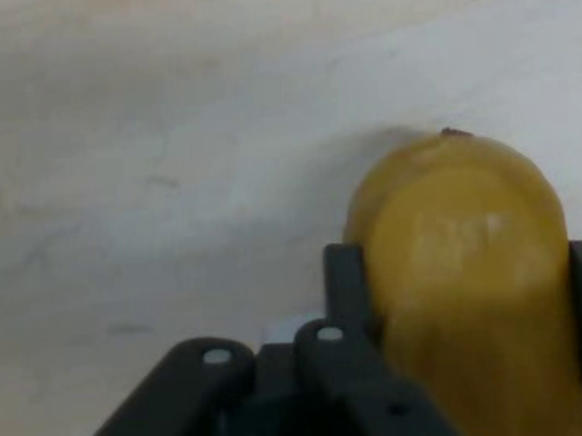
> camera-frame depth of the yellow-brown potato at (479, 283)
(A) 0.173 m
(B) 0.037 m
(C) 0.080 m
A
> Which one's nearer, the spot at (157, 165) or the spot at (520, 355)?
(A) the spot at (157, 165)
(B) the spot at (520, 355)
B
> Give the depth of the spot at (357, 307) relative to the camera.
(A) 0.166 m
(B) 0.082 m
A
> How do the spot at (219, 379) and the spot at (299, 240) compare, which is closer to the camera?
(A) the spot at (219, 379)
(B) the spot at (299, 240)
A
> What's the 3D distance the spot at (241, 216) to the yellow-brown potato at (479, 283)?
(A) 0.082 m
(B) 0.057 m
B
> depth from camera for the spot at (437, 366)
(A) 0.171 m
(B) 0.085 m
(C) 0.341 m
A
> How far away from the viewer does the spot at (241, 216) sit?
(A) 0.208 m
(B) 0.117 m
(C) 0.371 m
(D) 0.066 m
A
